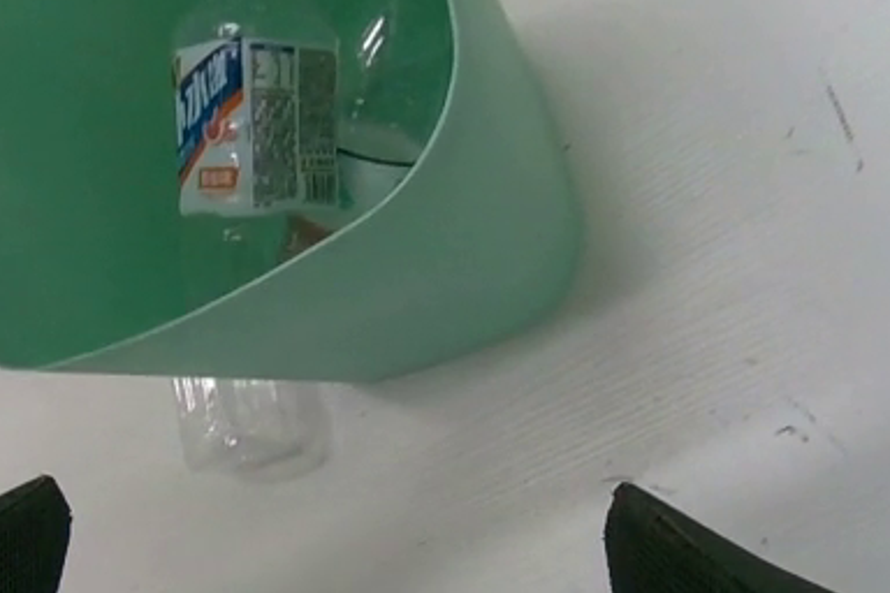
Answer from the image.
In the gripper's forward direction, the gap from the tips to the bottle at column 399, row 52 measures 31 cm.
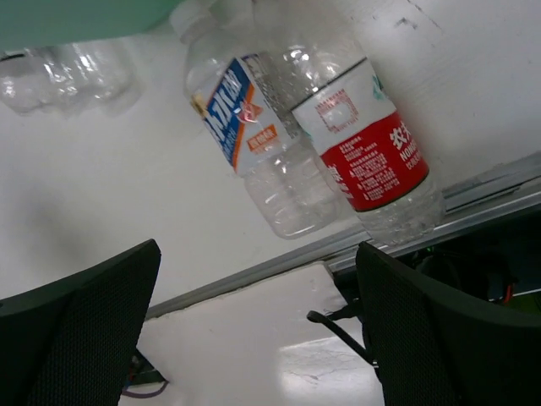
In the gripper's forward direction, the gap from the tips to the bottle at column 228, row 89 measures 13 cm.
